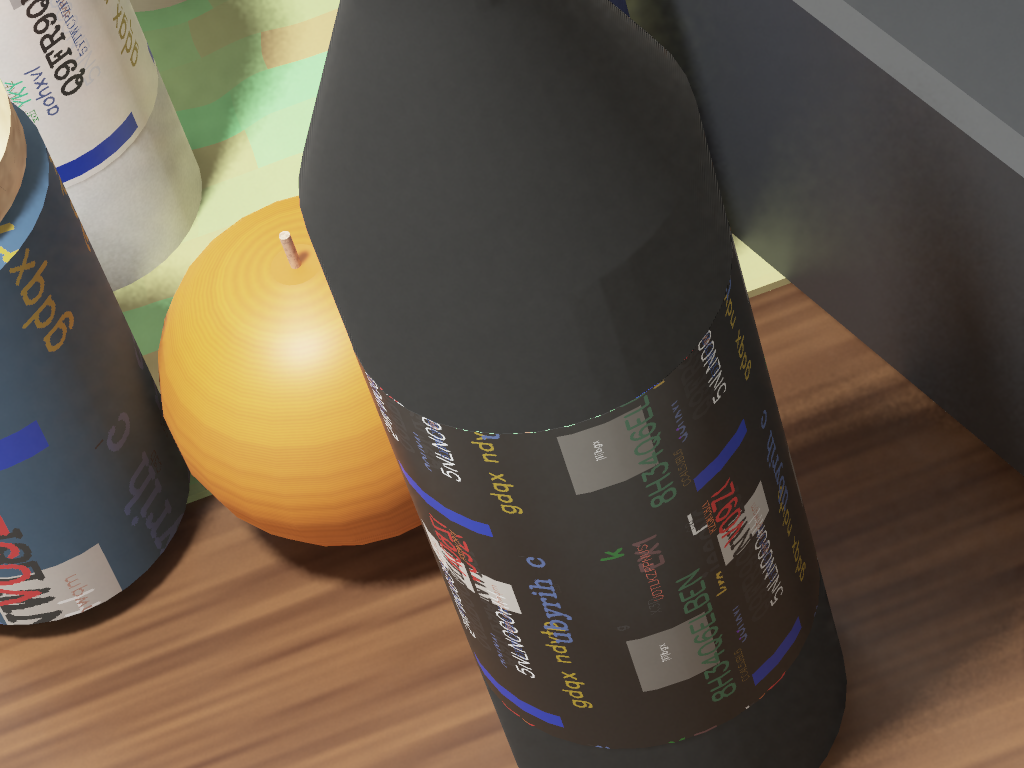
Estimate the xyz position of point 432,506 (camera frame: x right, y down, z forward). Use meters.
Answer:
(-0.016, 0.024, 0.784)

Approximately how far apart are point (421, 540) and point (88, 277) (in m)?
0.106

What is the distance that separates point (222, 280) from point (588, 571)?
0.477 feet

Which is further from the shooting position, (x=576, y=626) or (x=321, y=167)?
(x=576, y=626)

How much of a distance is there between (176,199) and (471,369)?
0.270 m

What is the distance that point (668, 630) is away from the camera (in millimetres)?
798

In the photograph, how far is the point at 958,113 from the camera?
80.6 cm

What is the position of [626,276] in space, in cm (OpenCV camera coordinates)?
(2.1, -1.9, 72.0)

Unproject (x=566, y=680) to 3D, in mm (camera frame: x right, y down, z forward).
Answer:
(11, 60, 812)

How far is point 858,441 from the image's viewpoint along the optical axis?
91.5 centimetres

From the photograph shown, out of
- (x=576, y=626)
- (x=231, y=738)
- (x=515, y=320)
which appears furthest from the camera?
(x=231, y=738)

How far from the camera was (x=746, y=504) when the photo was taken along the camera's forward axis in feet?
2.589

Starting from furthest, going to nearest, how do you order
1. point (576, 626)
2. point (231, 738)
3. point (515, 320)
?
1. point (231, 738)
2. point (576, 626)
3. point (515, 320)

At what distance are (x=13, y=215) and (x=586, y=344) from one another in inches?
6.65

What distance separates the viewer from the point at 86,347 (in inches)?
34.48

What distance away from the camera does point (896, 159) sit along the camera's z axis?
84.2cm

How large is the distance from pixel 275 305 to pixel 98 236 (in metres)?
0.111

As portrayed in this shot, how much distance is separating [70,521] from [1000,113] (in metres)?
0.244

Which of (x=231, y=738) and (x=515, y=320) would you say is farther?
(x=231, y=738)

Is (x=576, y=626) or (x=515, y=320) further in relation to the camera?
(x=576, y=626)

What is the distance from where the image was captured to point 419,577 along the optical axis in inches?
36.14

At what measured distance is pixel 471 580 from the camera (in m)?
0.798

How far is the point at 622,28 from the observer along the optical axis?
722 mm
